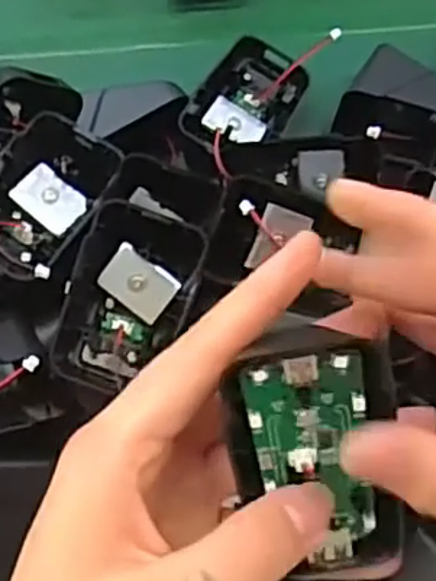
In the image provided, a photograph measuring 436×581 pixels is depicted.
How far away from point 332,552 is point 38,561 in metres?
0.081

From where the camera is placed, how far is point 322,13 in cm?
43.9

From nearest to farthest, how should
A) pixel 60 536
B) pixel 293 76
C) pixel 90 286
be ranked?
pixel 60 536
pixel 90 286
pixel 293 76

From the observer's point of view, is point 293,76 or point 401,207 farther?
point 293,76

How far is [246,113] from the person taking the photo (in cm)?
39.8

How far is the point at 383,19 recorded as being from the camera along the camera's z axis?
1.439ft

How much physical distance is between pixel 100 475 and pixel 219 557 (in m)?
0.038

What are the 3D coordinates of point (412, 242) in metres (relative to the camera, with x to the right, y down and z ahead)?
(0.053, -0.013, 0.224)

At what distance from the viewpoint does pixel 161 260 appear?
30.8 centimetres

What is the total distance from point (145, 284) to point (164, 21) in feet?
0.605

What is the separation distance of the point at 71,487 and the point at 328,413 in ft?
0.235

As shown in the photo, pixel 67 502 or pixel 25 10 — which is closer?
pixel 67 502

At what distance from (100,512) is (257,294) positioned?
0.235 ft

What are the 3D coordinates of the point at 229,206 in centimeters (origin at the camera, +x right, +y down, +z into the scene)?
(0.4, -3.2, 31.6)

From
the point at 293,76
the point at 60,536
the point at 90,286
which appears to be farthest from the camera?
the point at 293,76

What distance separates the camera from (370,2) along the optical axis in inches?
17.35

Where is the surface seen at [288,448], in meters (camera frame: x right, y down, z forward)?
(0.019, 0.043, 0.225)

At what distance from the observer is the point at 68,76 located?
430 millimetres

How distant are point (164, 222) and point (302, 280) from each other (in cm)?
8.3

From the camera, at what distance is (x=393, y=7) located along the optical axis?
44.0cm

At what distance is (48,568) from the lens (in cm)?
21.7

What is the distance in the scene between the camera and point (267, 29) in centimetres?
43.4

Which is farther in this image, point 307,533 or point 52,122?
point 52,122
